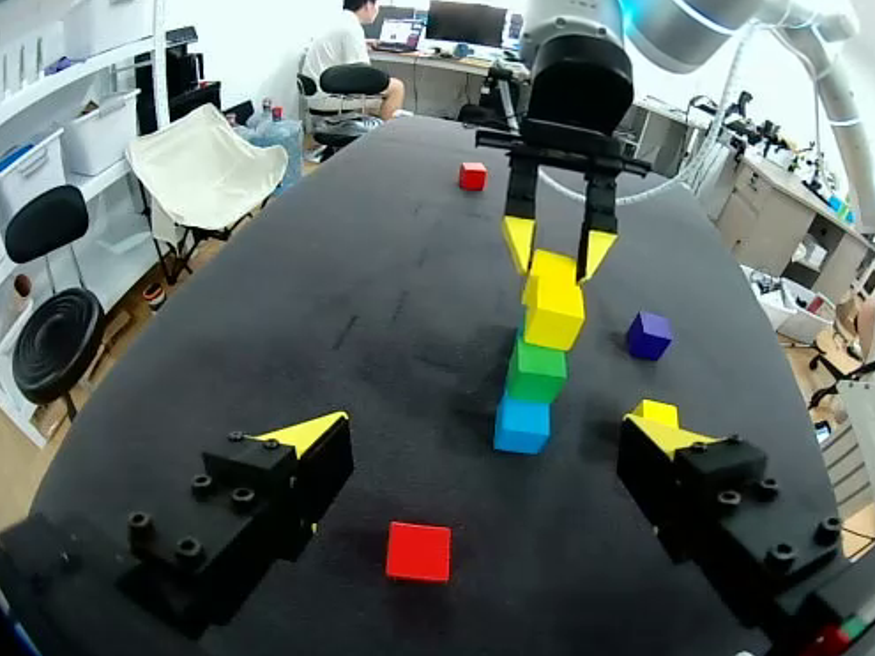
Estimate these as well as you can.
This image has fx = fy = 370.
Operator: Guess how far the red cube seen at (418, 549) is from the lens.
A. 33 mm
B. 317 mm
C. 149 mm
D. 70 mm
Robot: C
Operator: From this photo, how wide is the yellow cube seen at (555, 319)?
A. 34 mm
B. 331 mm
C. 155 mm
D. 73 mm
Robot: A
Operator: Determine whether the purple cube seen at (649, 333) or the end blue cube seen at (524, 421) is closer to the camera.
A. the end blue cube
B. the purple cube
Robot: A
